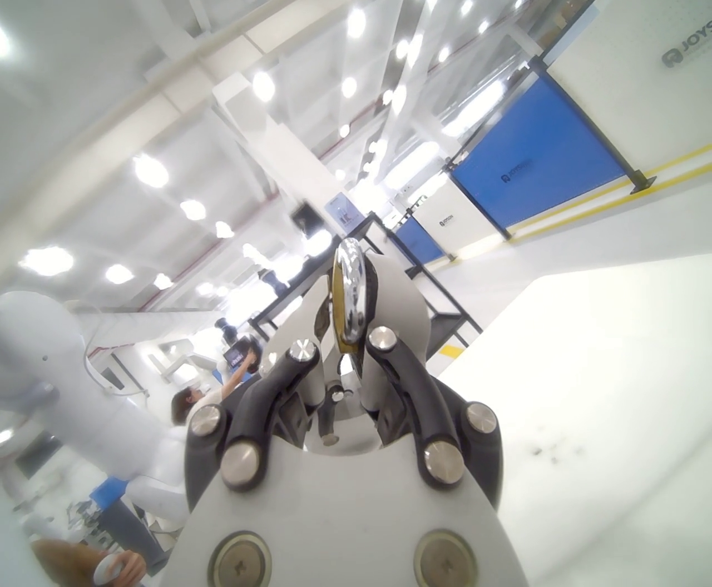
**Question:** In three-dimensional space, how far apart are the point at (601, 259) and the point at (156, 247)?
Options: 3.14 meters | 4.67 meters
**Answer:** 4.67 meters

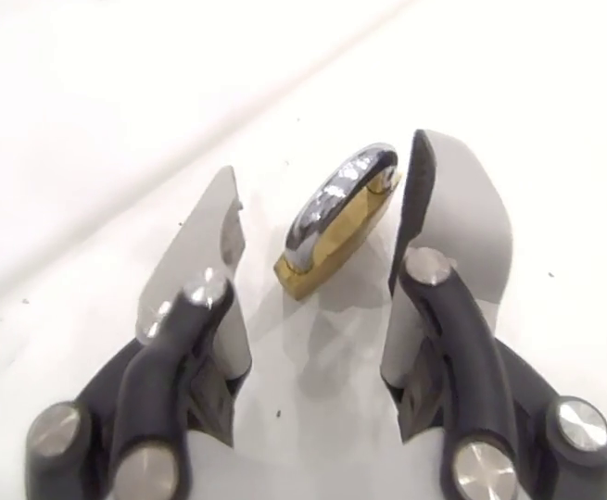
**Question:** In three-dimensional space, how far apart are the small metal padlock near (340, 251) and the point at (26, 430)?
Options: 0.06 meters | 0.03 meters | 0.22 meters | 0.11 meters
**Answer:** 0.11 meters

